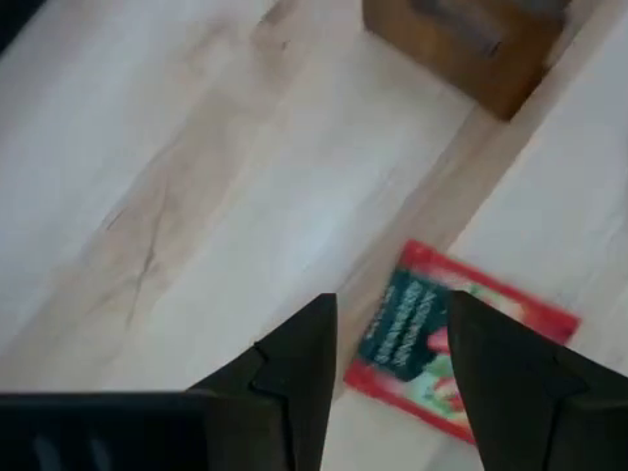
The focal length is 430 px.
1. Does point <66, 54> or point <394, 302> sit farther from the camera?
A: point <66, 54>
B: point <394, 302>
A
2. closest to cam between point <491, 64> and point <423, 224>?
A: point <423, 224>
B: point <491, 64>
B
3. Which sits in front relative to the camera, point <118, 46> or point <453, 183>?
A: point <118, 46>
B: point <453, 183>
B
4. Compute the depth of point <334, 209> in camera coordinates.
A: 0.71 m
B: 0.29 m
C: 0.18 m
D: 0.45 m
C
